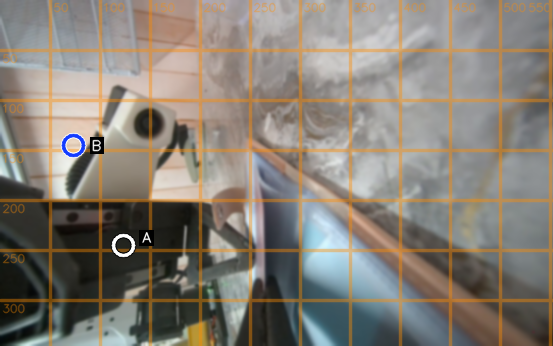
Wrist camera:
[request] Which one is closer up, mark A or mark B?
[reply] Mark A
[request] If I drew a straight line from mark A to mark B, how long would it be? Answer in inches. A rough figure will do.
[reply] Approximately 22 inches
